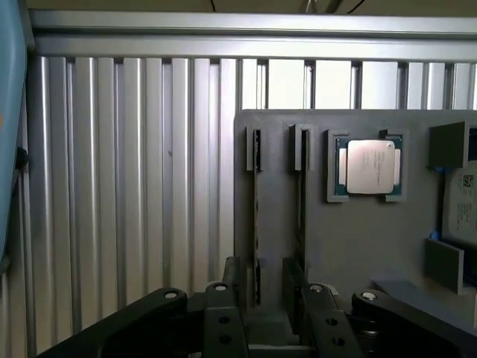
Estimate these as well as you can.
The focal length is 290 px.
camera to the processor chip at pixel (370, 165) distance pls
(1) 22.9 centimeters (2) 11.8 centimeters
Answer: 1
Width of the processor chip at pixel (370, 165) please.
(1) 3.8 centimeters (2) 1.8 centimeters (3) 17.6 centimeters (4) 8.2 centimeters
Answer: 1
